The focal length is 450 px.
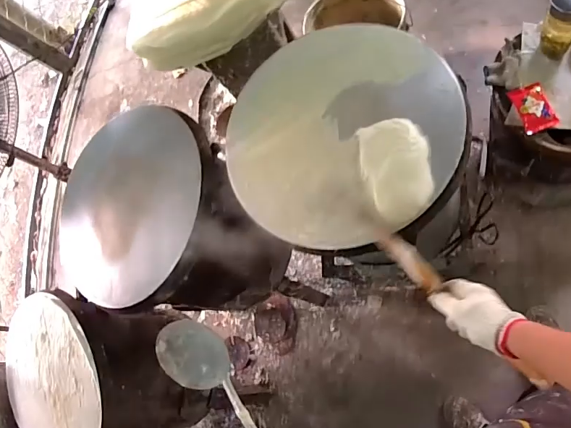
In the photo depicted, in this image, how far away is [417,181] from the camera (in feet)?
2.022

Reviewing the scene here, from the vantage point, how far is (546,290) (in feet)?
4.027

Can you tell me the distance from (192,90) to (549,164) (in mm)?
1537

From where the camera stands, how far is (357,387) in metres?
1.372

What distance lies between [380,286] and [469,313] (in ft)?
3.062

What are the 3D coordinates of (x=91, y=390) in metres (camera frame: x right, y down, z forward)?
(-0.408, 0.328, 0.774)

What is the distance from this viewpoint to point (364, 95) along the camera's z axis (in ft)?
2.228

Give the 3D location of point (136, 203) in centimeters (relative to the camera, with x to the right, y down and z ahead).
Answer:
(-27.3, -2.0, 77.8)

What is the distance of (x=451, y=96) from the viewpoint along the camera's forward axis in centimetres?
63.6

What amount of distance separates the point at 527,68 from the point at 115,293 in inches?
39.65

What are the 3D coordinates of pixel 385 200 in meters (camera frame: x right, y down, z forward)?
(0.141, -0.019, 0.617)

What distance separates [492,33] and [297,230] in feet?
4.394

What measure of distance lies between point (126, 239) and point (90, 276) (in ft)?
0.428

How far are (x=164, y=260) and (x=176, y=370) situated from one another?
246 millimetres

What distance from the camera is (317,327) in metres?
1.457

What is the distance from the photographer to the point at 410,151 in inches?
24.71

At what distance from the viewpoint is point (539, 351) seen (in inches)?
16.33

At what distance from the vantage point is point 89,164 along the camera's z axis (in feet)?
2.825
